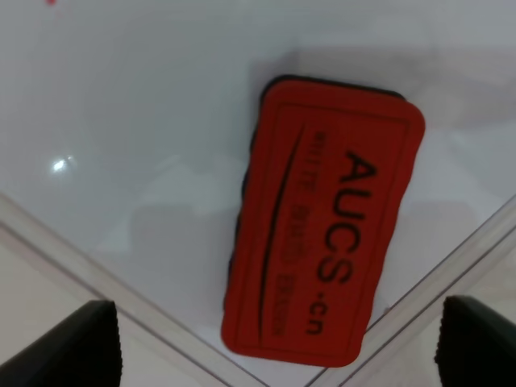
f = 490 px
The eraser measures 2.2 in across.
The distance from the camera to the eraser comes out to 6.9 in.
At its longest, the eraser measures roughly 4.3 in.
